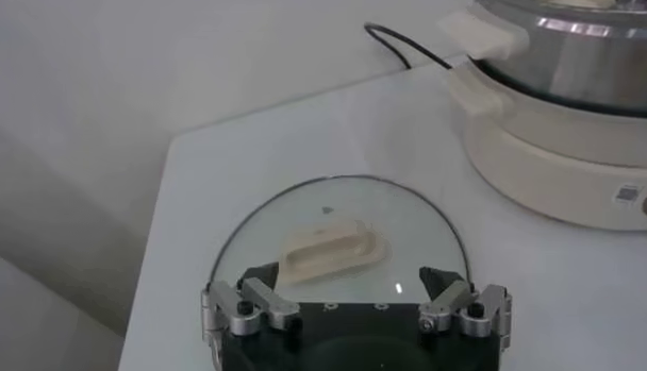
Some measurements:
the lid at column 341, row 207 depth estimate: 0.426 m.
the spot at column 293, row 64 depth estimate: 0.588 m.
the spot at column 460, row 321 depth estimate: 0.150 m.
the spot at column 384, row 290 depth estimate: 0.342 m.
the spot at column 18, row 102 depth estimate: 0.534 m.
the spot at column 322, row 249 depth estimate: 0.346 m.
